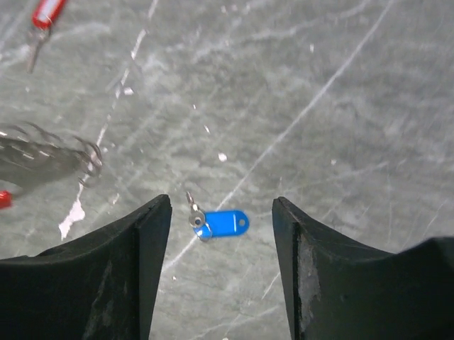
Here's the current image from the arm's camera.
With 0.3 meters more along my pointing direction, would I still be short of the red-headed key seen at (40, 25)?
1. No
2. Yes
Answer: 1
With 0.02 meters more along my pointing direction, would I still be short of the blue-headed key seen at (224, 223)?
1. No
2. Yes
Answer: 2
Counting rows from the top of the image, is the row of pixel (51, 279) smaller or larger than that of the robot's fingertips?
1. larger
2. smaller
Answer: 1
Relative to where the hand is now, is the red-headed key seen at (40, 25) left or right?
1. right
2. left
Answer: 2
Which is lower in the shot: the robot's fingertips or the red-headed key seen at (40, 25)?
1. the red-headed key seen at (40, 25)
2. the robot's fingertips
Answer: 2
